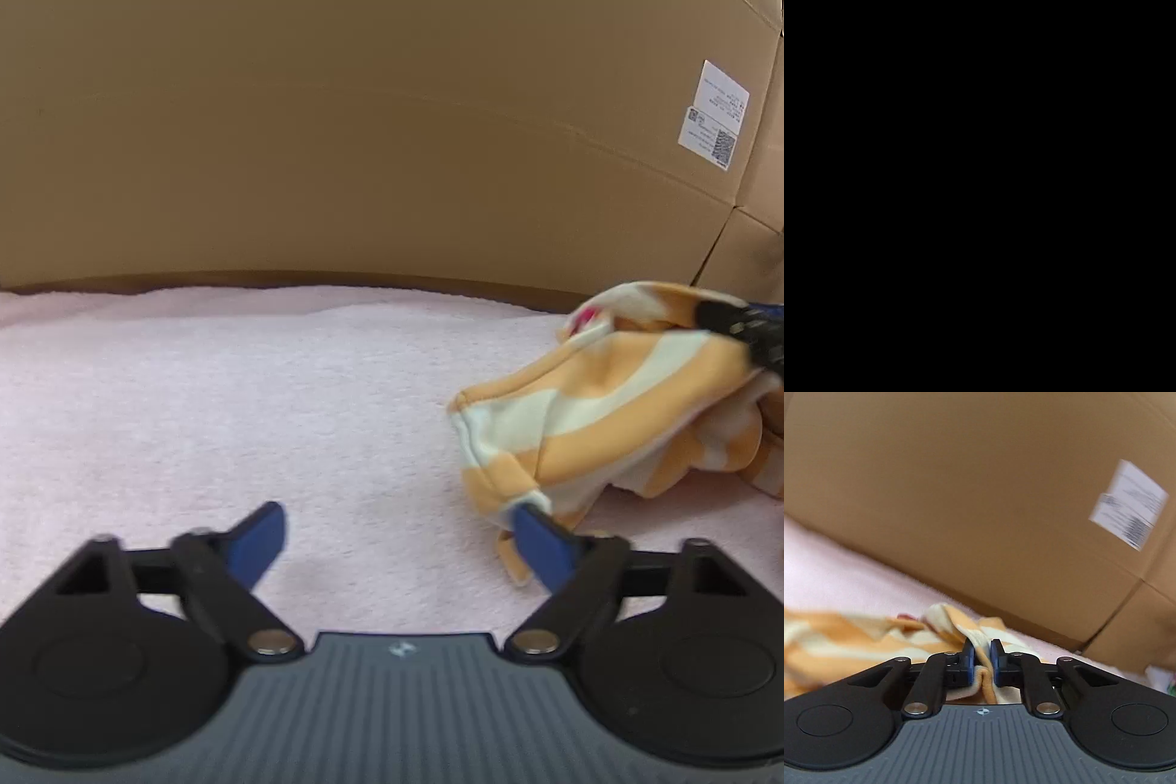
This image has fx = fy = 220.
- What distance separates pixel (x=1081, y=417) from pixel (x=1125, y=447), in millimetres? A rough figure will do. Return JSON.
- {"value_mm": 63}
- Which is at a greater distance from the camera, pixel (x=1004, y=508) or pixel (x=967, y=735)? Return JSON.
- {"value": "pixel (x=1004, y=508)"}
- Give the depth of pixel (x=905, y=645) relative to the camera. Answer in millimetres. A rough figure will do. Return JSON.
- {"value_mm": 150}
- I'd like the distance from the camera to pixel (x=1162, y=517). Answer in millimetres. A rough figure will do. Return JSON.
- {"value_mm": 211}
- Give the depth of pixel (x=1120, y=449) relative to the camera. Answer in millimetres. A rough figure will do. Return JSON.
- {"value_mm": 187}
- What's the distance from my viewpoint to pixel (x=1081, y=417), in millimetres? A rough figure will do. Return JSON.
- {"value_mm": 180}
